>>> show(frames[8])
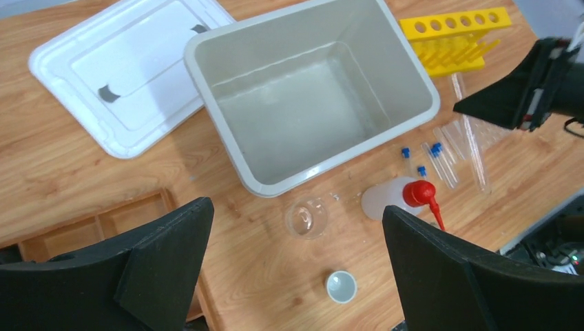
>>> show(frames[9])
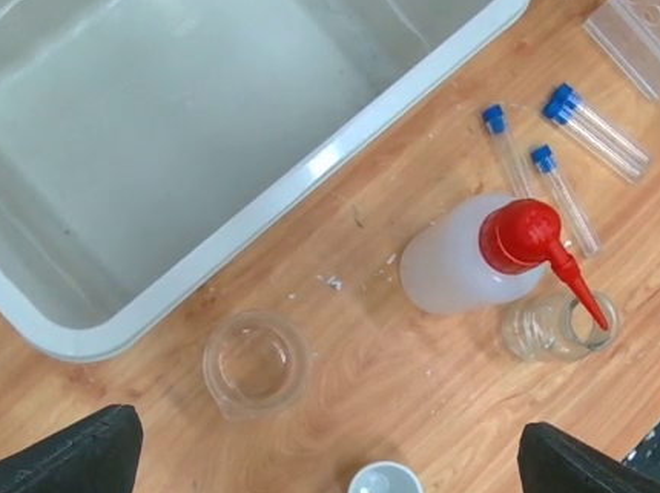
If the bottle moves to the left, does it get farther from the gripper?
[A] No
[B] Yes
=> [A] No
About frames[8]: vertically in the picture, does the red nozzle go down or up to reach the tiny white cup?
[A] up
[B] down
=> [B] down
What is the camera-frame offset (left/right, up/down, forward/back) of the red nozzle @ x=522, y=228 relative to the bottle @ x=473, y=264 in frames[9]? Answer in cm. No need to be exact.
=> Right: 1 cm, then up: 1 cm, then back: 4 cm
